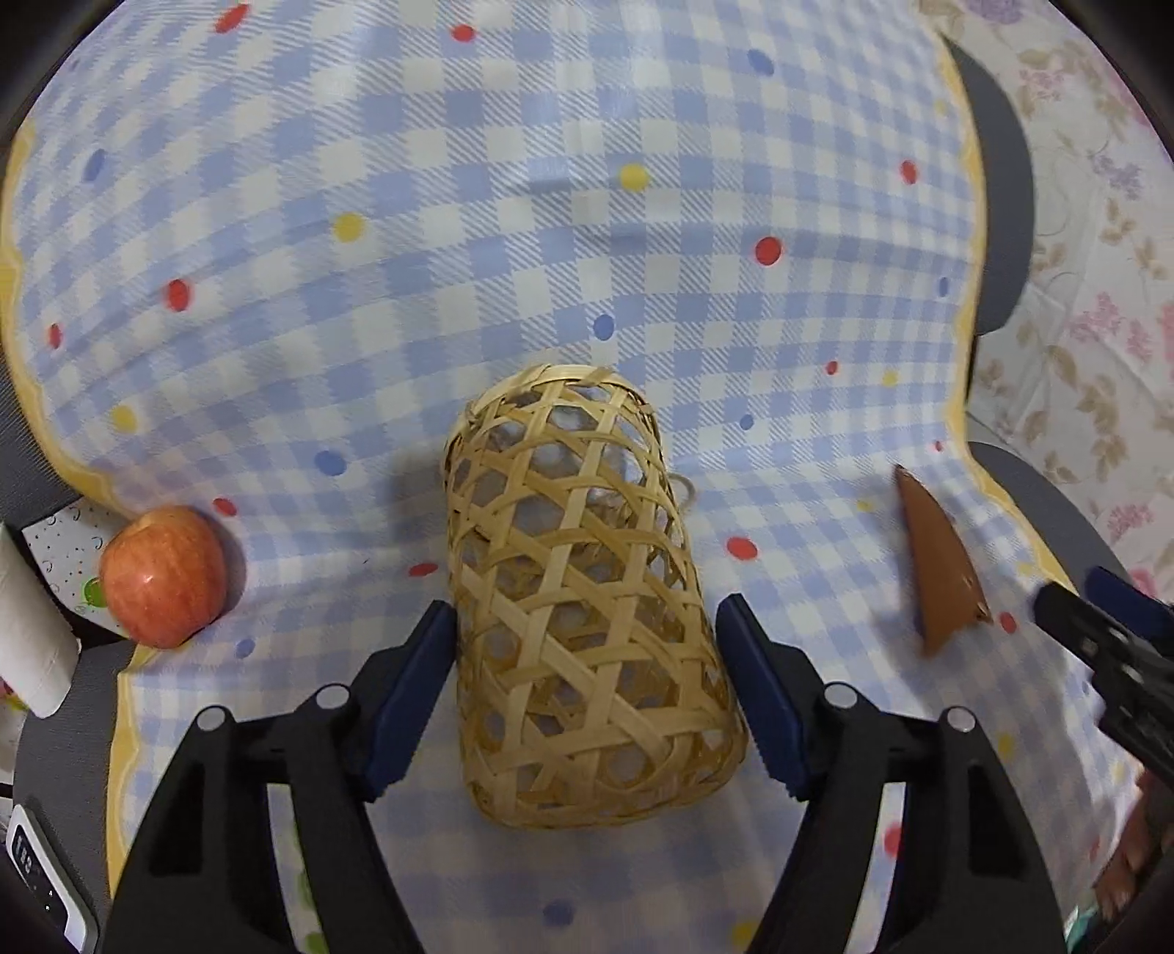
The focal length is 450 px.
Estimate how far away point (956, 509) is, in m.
0.23
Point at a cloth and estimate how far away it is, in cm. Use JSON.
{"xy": [439, 219], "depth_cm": 12.9}
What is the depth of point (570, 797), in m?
0.07
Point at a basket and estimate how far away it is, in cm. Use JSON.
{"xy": [588, 601], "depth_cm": 9.5}
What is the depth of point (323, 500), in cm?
18.5
